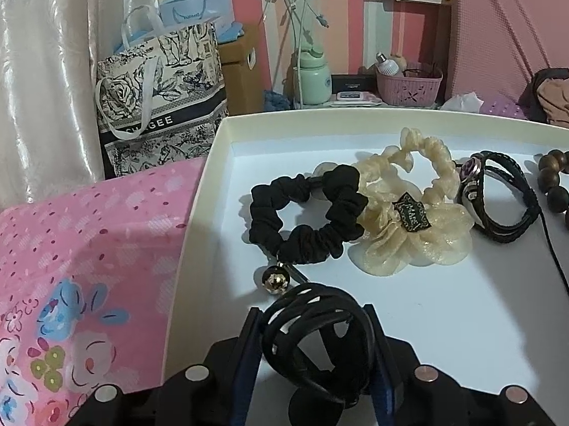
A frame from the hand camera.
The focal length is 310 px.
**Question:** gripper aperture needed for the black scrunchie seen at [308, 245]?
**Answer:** I'd estimate 6.0 centimetres.

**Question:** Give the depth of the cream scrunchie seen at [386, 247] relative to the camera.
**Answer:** 14.7 centimetres.

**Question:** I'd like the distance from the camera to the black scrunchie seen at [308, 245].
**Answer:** Looks like 14.6 centimetres.

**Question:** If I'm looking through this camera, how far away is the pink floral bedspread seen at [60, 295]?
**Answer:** Approximately 13.1 centimetres.

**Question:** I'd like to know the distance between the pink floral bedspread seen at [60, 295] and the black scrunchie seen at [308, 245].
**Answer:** About 14.4 centimetres.

